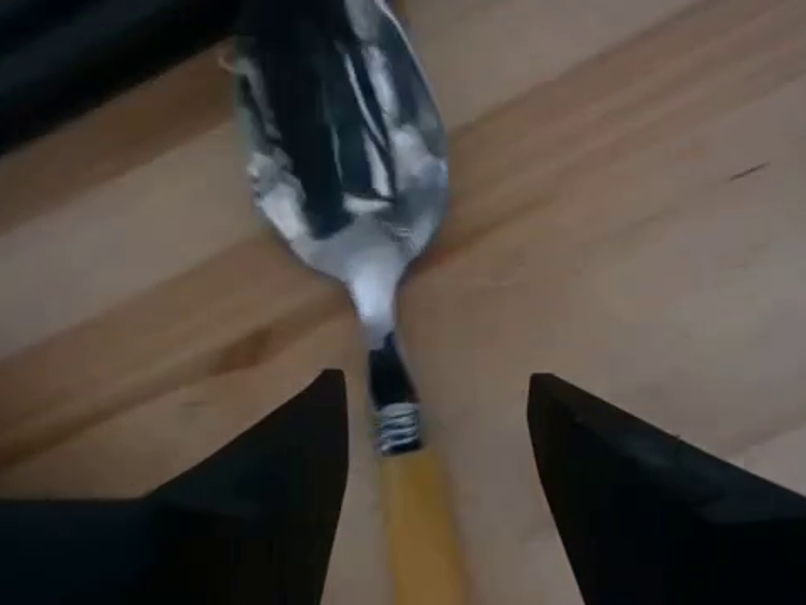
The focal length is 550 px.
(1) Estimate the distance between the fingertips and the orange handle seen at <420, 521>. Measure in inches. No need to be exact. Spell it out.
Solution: One inch.
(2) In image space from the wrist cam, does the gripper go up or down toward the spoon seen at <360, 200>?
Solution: Up.
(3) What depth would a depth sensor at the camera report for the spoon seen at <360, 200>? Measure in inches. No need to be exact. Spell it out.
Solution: Four inches.
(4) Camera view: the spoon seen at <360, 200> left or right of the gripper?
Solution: Left.
